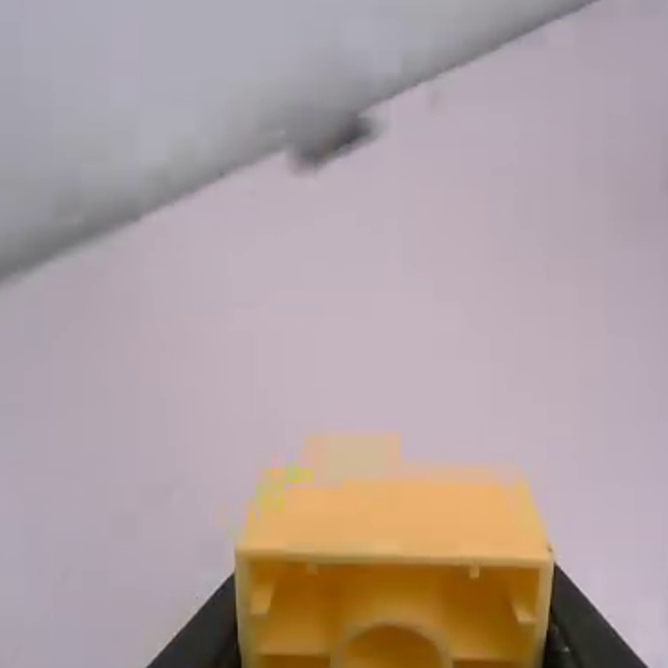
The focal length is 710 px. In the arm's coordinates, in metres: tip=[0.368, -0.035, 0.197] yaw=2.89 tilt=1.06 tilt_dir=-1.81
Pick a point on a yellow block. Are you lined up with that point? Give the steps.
Yellow block: at (394, 529)
Where the gripper would land if lowered vertically: (391, 601)
Gap right in the picture ≈ 0.002 m
Gap up in the picture ≈ 0.000 m
Picture right, in the arm's axes = (cos(yaw), sin(yaw)) = (cos(2.89), sin(2.89)) = (-0.969, 0.249)
Picture up, in the arm's axes = (-sin(yaw), cos(yaw)) = (-0.249, -0.969)
Move = gap right × picture right + gap up × picture up = 0.002 × (-0.969, 0.249) + 0.000 × (-0.249, -0.969) = (-0.002, 0.000) m
New position = tip + move = (0.368, -0.035) + (-0.002, 0.000) = (0.366, -0.035) m
Distance to move = √((-0.002)² + 0.000²) = 0.002 m
Lined up (within 0.02 m)? 0.002 < 0.02, so yes
